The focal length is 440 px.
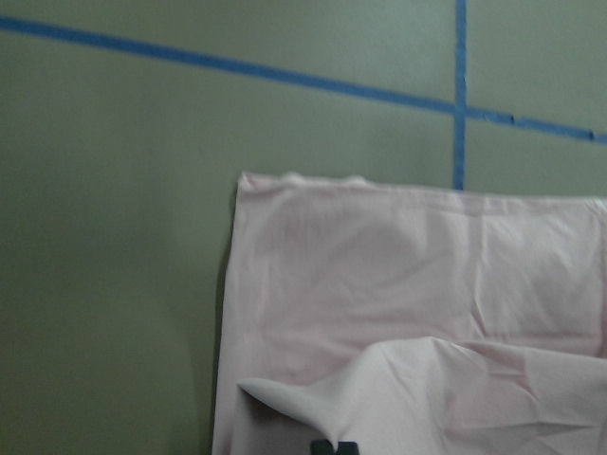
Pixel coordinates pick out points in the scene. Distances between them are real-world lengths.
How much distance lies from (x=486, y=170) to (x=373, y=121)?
10.1 centimetres

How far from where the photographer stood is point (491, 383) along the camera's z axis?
1.047ft

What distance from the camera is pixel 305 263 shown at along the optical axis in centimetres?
31.0

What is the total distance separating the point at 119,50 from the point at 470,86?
27.3cm

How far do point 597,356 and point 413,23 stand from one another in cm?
30.6

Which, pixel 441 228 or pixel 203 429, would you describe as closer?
pixel 203 429

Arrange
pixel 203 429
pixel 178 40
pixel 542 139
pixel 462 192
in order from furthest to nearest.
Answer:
pixel 542 139, pixel 462 192, pixel 178 40, pixel 203 429

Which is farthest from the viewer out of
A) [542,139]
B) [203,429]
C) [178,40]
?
[542,139]

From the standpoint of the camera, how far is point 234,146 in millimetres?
315

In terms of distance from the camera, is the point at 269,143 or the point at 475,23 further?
the point at 475,23

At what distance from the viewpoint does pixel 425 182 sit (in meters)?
0.341

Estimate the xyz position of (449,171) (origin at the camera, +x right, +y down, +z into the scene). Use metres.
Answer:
(0.114, -0.047, 0.347)

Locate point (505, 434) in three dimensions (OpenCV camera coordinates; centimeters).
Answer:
(14.4, 14.6, 31.4)

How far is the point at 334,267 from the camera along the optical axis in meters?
0.313

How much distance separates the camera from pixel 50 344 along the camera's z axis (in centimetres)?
27.5

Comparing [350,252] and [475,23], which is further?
[475,23]

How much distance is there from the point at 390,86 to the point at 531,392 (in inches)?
9.97

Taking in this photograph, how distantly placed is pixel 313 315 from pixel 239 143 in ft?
0.435

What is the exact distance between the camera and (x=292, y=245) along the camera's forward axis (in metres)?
0.310

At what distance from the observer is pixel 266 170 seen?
317 mm

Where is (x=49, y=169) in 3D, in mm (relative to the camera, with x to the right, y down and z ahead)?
(-168, -40, 291)

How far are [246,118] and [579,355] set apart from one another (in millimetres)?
305

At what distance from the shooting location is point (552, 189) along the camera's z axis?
365mm
